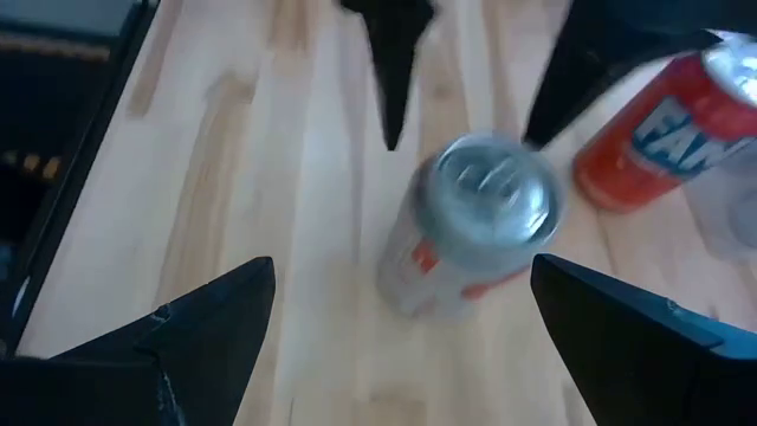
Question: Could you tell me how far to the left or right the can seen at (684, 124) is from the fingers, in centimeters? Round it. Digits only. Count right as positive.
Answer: 17

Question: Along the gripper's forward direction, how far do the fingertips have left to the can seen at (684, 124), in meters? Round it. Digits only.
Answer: 0.13

